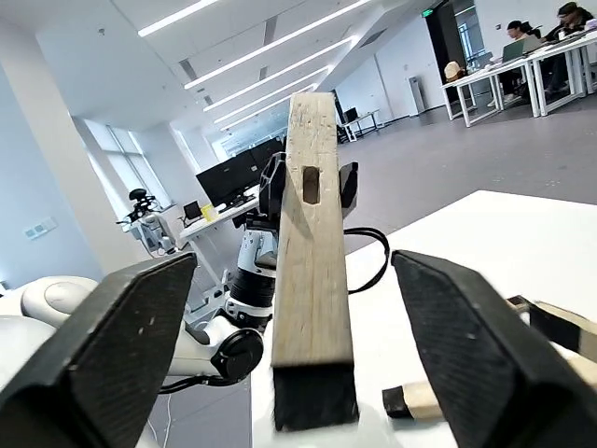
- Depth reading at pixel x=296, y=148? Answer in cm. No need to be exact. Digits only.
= 13
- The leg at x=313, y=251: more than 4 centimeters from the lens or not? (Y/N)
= Y
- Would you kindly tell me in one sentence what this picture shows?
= A wooden bar with a black end and a slot in it is seen upright between two dark gripper fingers, with a robot arm behind it in an office-like room.
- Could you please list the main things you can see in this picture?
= Wooden bars, gripper fingers, a robot arm, a white tabletop, desks, monitors, people
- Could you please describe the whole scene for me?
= The view is tilted and shows a light wooden bar with a black end between two dark gripper fingers, with more black-and-wood pieces on a white surface to the right. Behind the bar is a white and black robot arm, along with a desk holding monitors. Farther back, people sit at white desks in a bright room with long ceiling lights and a grey floor.
